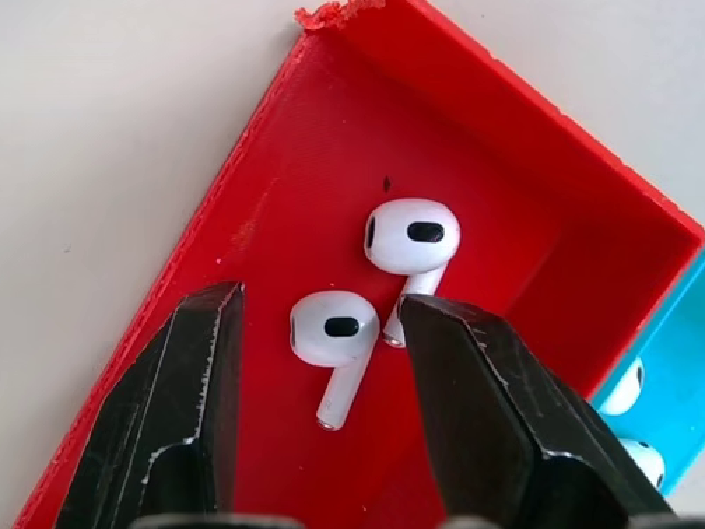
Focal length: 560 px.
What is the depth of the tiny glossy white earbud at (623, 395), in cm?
13.0
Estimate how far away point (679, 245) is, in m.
0.09
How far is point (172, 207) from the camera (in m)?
0.11
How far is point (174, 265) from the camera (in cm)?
10.9
